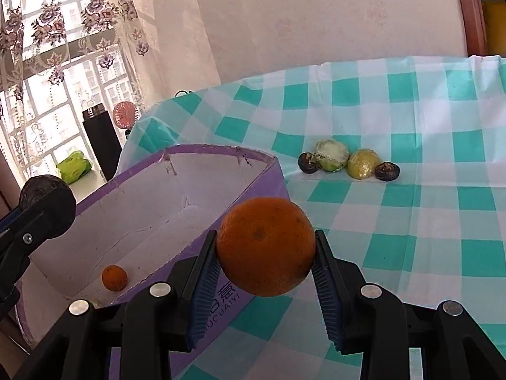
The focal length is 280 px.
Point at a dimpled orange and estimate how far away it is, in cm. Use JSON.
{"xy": [264, 238], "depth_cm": 9.7}
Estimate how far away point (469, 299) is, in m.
0.19
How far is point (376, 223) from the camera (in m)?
0.33
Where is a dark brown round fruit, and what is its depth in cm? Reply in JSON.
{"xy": [387, 171], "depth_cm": 39.8}
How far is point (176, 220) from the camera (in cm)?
45.6
